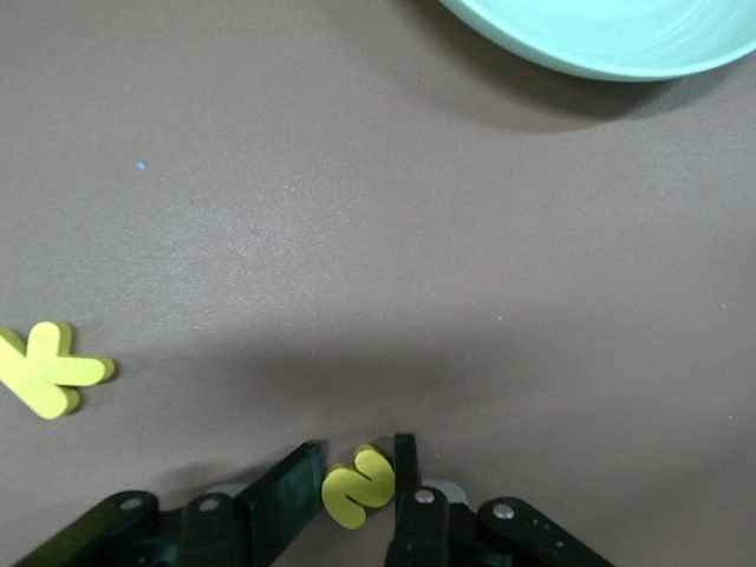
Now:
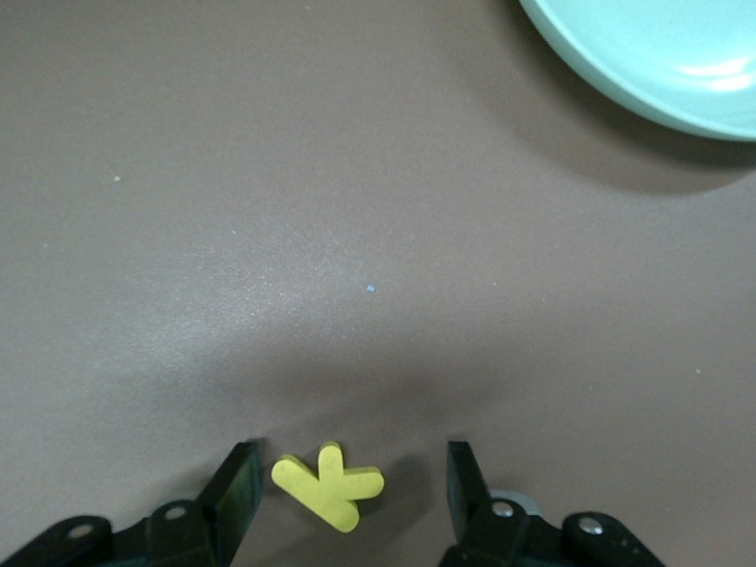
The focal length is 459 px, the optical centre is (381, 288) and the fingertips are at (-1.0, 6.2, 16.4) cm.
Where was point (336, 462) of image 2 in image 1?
[51, 340]
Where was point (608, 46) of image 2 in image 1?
out of view
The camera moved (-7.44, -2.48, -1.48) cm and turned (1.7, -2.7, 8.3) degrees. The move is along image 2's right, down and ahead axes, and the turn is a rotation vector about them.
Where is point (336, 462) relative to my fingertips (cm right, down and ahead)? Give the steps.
Match in image 1: (51, 340)
Lens distortion: small
With the camera's turn undone = (51, 340) rotated by (-1.7, 2.7, -8.3) degrees = (93, 396)
Disparity in x = 93 − 336 = -243 px
Pixels from centre = 93 − 381 = -288 px
Depth = (focal length × move right − pixels from centre × move ahead) ÷ disparity = (459 × (-7.44) − (-288) × (-1.48)) ÷ (-243) = (-3414.96 − 426.24) ÷ (-243) = -3841.2 ÷ (-243) = 15.8 cm
Right of the camera = (x − centre x) × depth ÷ focal length = (336 − 381) × 15.8 ÷ 459 = -1.5 cm
Down from the camera = (y − centre y) × depth ÷ focal length = (462 − 288) × 15.8 ÷ 459 = 6.0 cm
From the fingertips = (right, down, depth) − fingertips = (-1.5, 6.0, 15.8) − (-1.0, 6.2, 16.4) = (-0.5, -0.2, -0.6) cm
Is that point where the fingertips would close? yes
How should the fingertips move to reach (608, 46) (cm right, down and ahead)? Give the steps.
Match in image 1: out of view, so can't triangulate
Depth by eye ≈ 18.3 cm
Right of the camera ≈ 9.2 cm
Down from the camera ≈ -9.8 cm
From the fingertips = (right, down, depth) − fingertips = (9.2, -9.8, 18.3) − (-1.0, 6.2, 16.4) = (10.2, -16.0, 1.9) cm
Is that point where the fingertips would close? no
